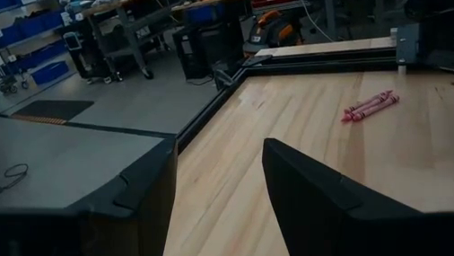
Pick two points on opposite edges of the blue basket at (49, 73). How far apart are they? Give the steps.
Real size ≈ 54.3 cm
Edge pixels: (34, 79), (67, 65)
Size in the image = √((67 − 34)² + (79 − 65)²) = 36 px
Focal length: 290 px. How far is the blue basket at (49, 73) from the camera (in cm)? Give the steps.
Depth = focal length × real size / size in the image = 290 × 54.3 / 36 = 437.4 cm
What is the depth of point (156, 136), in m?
2.29
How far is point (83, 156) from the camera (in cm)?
233.3
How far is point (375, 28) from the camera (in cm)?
270.0
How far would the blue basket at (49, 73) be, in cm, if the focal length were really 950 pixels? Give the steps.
Depth = focal length × real size / size in the image = 950 × 54.3 / 36 = 1432.9 cm
